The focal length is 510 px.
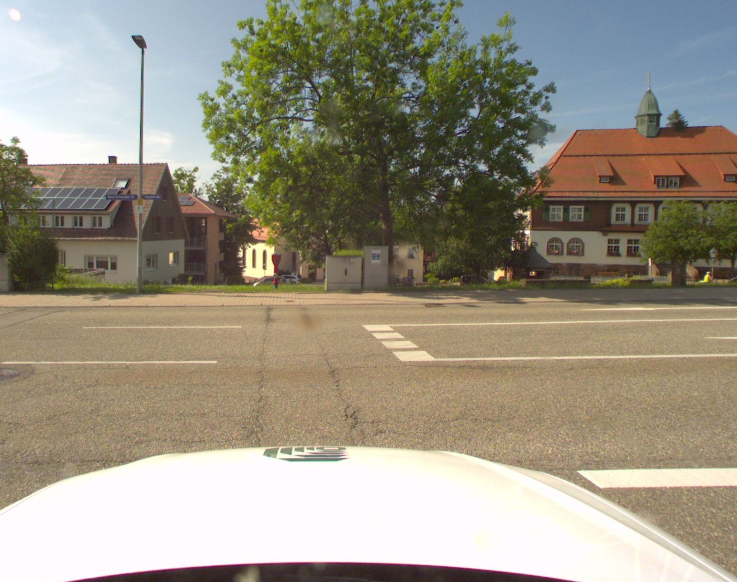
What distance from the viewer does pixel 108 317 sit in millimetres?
10651

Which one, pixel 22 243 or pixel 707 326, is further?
pixel 22 243

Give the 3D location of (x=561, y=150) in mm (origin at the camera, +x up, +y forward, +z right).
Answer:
(17521, 66458, 23490)

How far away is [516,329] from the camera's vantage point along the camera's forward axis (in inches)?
393

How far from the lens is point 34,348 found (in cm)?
737

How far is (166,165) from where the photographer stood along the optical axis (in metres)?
40.8

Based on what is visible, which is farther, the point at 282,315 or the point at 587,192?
the point at 587,192

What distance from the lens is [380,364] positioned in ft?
22.5

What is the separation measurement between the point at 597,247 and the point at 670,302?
156ft

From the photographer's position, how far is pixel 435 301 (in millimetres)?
14187

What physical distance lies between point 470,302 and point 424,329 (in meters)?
4.88

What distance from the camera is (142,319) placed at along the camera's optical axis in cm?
1054

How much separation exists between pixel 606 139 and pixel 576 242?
45.6 ft

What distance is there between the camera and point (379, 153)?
16.5 meters

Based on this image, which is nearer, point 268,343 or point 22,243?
point 268,343

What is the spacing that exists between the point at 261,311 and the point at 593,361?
7248 millimetres

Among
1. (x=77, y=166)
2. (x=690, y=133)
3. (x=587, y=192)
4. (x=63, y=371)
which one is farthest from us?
(x=690, y=133)

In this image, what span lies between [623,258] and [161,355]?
6050 centimetres

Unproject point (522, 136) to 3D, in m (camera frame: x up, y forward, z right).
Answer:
(5.68, 19.50, 5.54)

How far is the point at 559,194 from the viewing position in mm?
58930

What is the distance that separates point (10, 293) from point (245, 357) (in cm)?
1207

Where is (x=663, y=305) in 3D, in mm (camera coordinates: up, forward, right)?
(-318, 14193, 7342)

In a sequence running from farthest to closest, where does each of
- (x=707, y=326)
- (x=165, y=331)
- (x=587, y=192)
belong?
(x=587, y=192), (x=707, y=326), (x=165, y=331)
